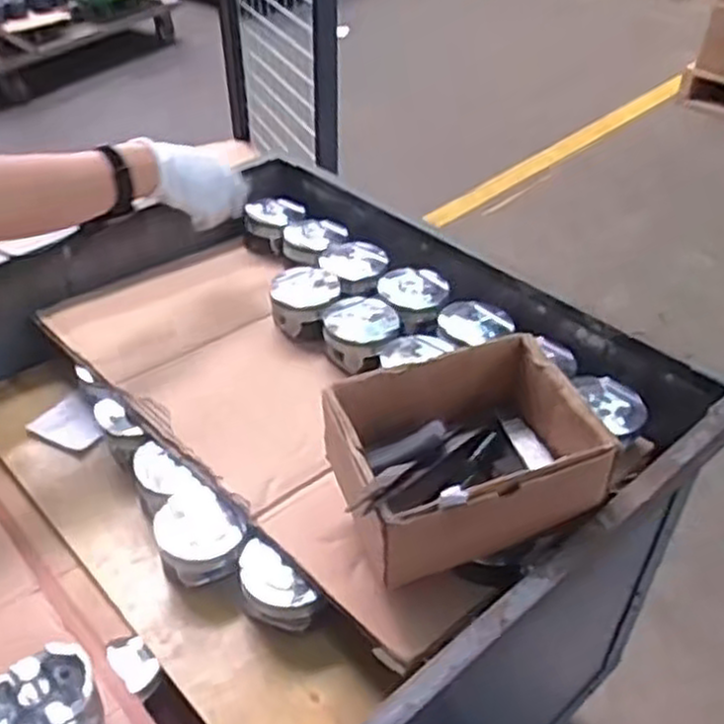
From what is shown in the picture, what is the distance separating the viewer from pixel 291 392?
88.0 centimetres

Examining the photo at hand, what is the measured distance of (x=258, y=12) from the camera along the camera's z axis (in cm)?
186.2

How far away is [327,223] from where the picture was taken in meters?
1.045

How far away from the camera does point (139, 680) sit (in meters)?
0.674

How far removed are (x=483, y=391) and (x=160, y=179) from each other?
0.436 meters

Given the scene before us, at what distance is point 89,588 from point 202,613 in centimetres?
11.3

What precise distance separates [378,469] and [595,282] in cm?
144.4

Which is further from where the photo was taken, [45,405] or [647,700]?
[647,700]

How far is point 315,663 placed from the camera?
69.4 cm

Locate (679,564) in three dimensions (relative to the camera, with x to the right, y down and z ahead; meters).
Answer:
(0.586, 0.375, 1.465)

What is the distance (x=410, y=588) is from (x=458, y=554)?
0.303 ft

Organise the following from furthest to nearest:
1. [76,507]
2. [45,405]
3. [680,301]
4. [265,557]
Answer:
[680,301], [45,405], [76,507], [265,557]

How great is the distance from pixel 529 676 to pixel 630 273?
1.259 metres

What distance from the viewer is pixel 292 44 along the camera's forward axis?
1.835 m

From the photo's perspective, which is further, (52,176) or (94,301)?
(94,301)

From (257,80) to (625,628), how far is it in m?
1.631

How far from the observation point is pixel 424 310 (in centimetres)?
93.3

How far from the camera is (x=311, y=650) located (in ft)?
2.300

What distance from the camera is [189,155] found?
35.45 inches

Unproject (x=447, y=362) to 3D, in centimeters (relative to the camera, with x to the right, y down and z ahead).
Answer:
(7.6, 0.1, 69.6)

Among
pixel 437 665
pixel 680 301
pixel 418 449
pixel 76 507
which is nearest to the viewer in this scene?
pixel 437 665

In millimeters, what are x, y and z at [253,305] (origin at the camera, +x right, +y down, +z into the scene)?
(-139, -72, 1000)
